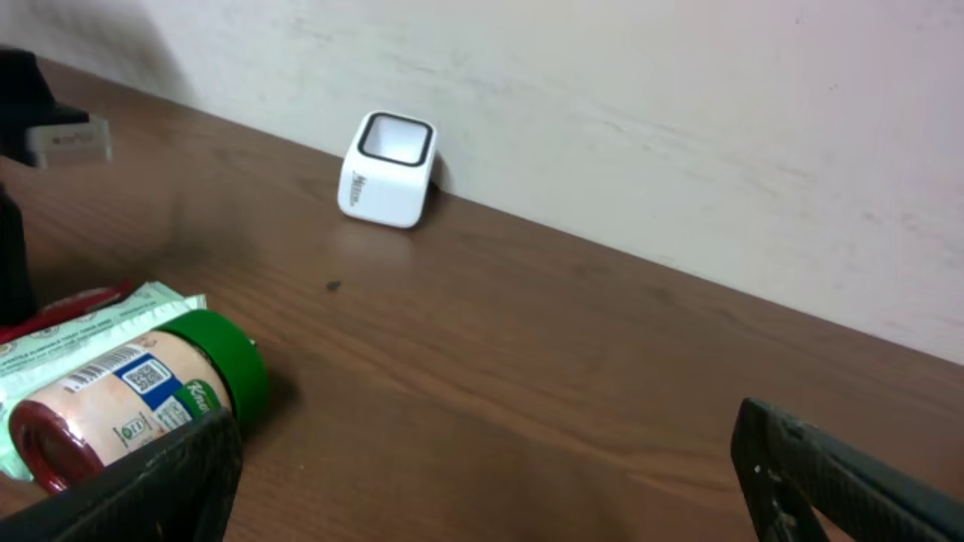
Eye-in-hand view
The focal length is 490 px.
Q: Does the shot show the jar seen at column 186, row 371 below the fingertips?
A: no
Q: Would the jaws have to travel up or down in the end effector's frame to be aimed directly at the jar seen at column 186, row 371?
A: down
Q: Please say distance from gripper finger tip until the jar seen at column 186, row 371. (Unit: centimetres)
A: about 18.4 cm
